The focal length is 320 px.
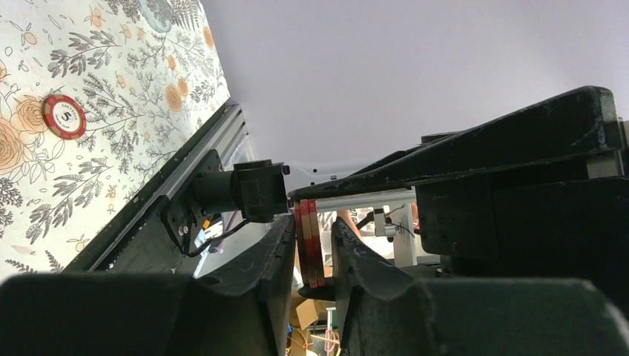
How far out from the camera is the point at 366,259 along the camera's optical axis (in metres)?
0.090

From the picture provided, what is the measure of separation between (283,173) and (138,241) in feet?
0.631

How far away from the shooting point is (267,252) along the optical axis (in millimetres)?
95

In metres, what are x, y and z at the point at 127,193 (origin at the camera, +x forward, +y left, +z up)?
(0.346, 0.206, -0.014)

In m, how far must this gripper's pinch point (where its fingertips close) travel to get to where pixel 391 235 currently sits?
0.940

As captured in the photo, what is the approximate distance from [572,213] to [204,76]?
58.8 centimetres

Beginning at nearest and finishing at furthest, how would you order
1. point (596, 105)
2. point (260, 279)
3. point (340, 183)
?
point (260, 279)
point (596, 105)
point (340, 183)

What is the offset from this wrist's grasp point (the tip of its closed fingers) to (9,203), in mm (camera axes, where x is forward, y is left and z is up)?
(79, 219, 3)

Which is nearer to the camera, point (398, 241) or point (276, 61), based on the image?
point (276, 61)

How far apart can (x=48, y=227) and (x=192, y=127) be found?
0.286 meters

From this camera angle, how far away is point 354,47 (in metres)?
0.664

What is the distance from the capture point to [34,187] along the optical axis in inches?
9.72

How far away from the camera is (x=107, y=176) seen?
12.68 inches

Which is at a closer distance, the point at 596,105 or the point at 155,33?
the point at 596,105

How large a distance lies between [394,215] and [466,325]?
1.065 metres

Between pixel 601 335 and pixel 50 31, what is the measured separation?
15.32 inches

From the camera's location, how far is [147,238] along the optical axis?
36.6cm

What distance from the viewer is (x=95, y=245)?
11.75 inches

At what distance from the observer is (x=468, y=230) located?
0.142 m

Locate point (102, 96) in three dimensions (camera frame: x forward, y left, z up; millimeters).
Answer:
(328, 222, 89)

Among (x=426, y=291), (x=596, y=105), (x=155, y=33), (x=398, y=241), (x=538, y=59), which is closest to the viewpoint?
(x=426, y=291)

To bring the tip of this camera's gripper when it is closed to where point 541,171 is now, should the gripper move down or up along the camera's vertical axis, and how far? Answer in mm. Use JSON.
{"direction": "up", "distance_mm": 22}

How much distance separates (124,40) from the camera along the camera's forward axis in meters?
0.372

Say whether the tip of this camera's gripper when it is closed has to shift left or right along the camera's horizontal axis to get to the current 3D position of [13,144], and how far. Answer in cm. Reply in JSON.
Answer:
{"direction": "left", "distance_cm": 22.4}

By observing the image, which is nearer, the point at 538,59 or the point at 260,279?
the point at 260,279

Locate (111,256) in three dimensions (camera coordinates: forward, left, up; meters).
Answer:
(0.315, 0.204, -0.075)

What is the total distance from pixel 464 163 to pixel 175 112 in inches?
17.29
